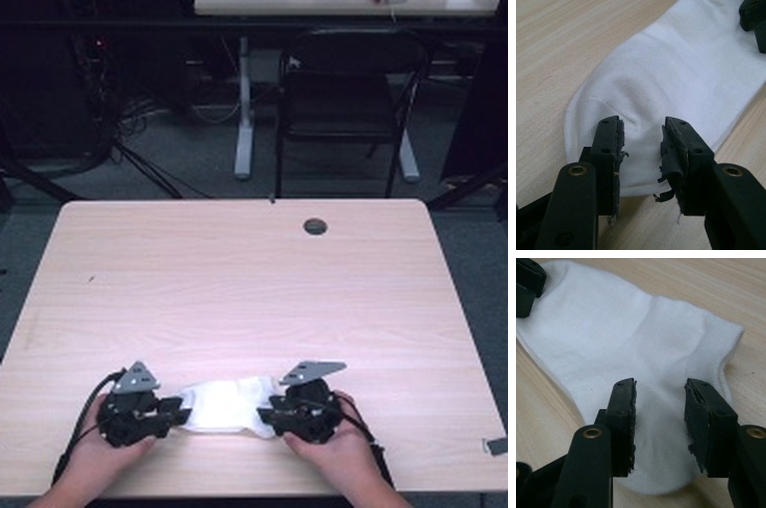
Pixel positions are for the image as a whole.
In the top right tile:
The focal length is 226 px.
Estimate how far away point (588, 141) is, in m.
0.10
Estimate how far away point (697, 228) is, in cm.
10.6
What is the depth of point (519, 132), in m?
0.11
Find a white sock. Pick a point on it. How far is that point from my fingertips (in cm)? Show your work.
Where the fingertips would meet: pixel (643, 137), depth ≈ 11.2 cm
White sock: pixel (684, 78), depth ≈ 13.0 cm
Forward = object depth − fingertip depth = 13.0 − 11.2 = 1.8 cm
Right of the fingertips ≈ 2.5 cm
Down from the fingertips ≈ -3.3 cm
Straight-line distance = √(forward² + right² + down²) = √(1.8² + 2.5² + (-3.3)²) = 4.5 cm
